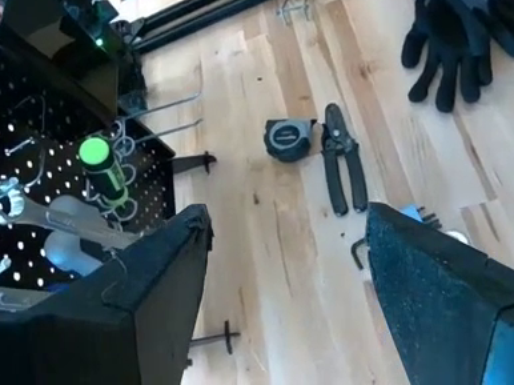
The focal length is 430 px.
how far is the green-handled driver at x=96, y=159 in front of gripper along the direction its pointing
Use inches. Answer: About 7.9 inches.
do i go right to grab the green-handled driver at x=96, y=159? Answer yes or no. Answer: No.
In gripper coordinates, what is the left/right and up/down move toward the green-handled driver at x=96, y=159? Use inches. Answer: Left 5.0 inches, then down 2.4 inches.
